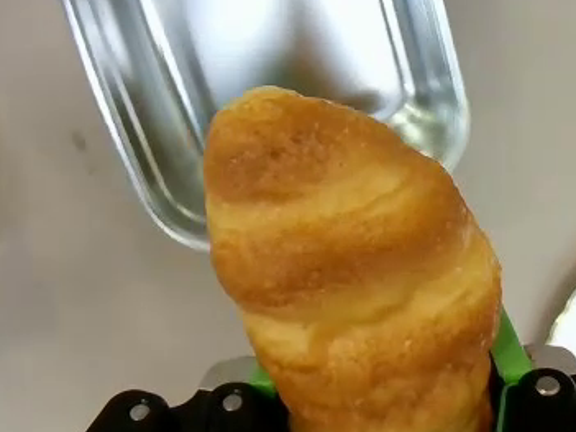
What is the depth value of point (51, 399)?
34.1 centimeters
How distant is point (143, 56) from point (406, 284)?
18.8 centimeters
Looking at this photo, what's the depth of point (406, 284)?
9.8 centimeters
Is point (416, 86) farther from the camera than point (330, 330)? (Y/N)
Y
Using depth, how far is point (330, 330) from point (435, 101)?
17.1 centimeters
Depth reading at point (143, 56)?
24.6 centimeters
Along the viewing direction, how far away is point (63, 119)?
26.8 centimeters
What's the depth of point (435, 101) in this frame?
24.5 centimeters
